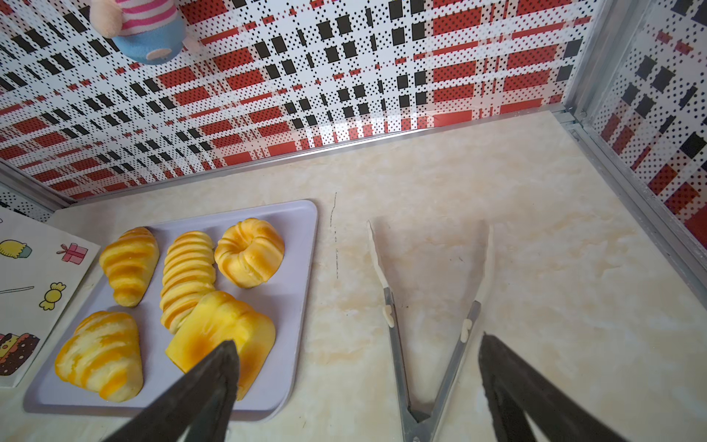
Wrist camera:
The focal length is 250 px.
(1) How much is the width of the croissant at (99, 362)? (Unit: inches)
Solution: ~3.7 inches.
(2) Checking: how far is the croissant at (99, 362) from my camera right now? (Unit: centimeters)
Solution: ~29.5 centimeters.
